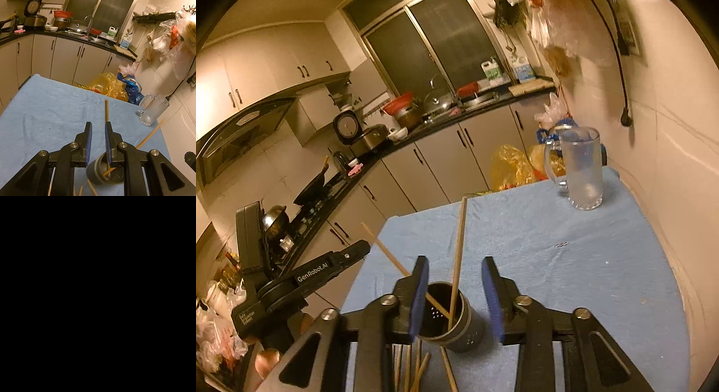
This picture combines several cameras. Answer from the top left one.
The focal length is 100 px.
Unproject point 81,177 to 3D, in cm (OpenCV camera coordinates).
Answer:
(-4.5, 20.8, 20.8)

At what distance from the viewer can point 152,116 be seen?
0.423 m

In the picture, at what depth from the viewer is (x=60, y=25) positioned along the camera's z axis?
3.937ft

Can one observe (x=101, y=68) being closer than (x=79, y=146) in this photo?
No

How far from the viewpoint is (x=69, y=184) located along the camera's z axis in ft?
0.122

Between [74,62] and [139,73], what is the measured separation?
2.758 ft

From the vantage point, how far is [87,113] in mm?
384

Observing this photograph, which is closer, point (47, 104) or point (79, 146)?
point (79, 146)

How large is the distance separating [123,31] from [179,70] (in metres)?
1.343

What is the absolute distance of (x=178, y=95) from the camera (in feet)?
1.720

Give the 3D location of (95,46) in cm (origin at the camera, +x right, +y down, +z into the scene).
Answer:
(-2.6, -64.2, 116.3)

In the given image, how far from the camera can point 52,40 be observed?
1082 millimetres

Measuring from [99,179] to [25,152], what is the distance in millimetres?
201

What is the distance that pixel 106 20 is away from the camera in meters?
1.420

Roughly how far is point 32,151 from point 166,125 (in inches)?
28.83

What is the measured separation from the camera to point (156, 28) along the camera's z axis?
0.817 m

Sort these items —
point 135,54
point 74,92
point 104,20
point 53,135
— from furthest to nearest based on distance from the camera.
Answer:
point 104,20 > point 135,54 > point 74,92 > point 53,135

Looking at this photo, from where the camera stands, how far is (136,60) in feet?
4.028

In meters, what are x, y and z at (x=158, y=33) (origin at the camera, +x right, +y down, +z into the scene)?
(0.623, -0.666, 0.764)

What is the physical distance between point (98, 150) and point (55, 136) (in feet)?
0.449

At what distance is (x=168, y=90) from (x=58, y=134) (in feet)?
2.434

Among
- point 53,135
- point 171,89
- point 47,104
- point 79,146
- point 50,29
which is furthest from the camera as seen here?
point 50,29

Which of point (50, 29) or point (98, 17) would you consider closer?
point (50, 29)
